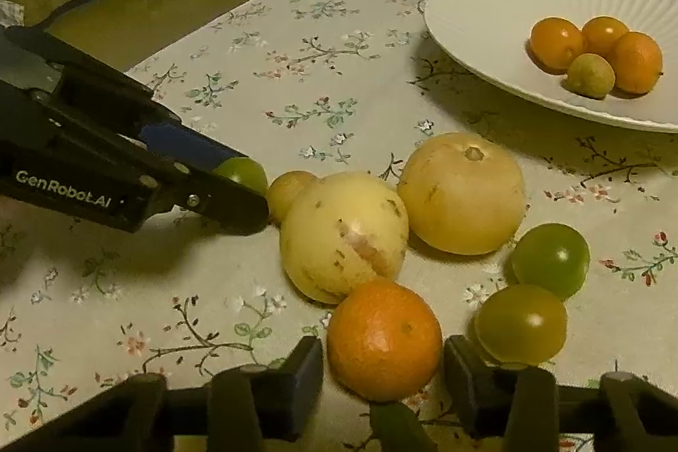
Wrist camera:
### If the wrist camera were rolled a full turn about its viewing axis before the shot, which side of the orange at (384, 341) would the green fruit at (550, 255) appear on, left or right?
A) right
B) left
A

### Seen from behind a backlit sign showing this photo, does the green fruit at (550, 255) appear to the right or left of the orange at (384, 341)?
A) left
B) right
A

